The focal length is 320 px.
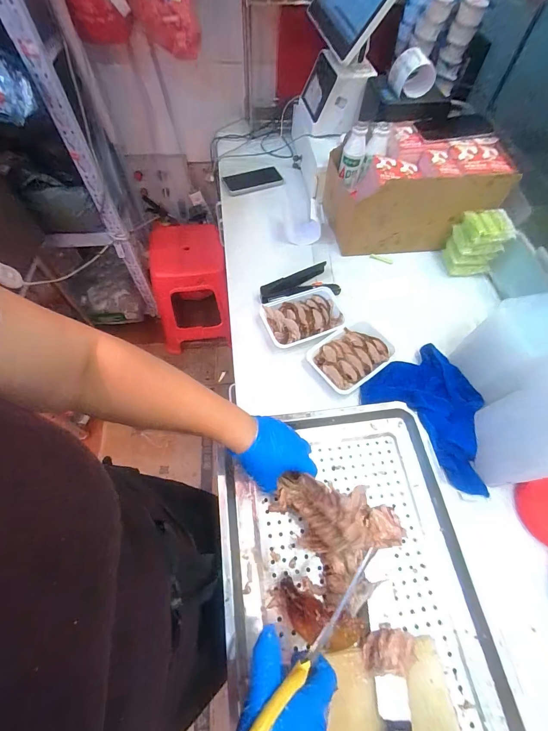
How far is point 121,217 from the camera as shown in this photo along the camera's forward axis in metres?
1.18

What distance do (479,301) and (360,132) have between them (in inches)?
17.79

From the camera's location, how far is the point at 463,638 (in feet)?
1.35

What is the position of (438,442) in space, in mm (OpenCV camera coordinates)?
(267, 125, 519)

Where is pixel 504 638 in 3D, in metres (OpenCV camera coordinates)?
(0.318, 0.376, 0.441)

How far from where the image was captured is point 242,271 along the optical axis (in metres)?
0.77

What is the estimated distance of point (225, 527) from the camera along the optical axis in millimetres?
461

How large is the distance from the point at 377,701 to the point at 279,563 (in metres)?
0.17

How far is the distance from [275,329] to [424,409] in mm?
314

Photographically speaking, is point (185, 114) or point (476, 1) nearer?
point (476, 1)

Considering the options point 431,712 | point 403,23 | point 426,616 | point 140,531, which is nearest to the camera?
point 140,531

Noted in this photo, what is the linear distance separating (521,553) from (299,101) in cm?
111.0

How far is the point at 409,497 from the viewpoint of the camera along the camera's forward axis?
0.48 metres

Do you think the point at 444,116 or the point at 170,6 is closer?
the point at 444,116

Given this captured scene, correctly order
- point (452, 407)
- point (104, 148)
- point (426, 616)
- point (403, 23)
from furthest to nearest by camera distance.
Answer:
point (104, 148) > point (403, 23) > point (452, 407) > point (426, 616)

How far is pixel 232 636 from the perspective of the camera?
395 millimetres

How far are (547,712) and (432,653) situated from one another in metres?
0.18

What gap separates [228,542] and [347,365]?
14.04 inches

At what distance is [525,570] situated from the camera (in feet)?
1.54

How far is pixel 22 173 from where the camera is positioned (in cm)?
94.9

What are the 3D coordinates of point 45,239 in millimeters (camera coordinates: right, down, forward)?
(-821, -453, 1152)

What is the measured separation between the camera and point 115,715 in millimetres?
219

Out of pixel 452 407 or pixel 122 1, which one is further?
pixel 122 1
